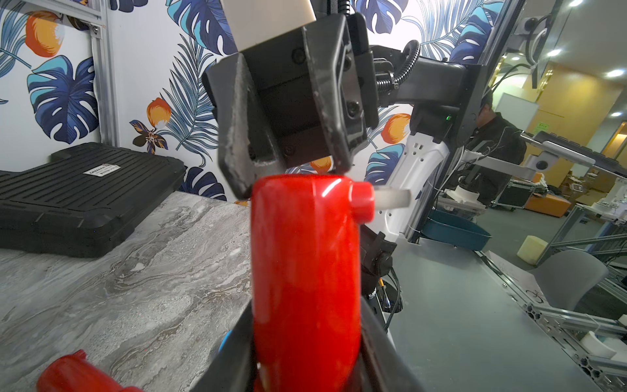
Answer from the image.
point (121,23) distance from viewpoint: 58 cm
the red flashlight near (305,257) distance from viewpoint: 6 cm
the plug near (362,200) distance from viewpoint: 7 cm
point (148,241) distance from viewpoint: 47 cm
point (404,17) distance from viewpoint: 55 cm
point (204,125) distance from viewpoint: 66 cm
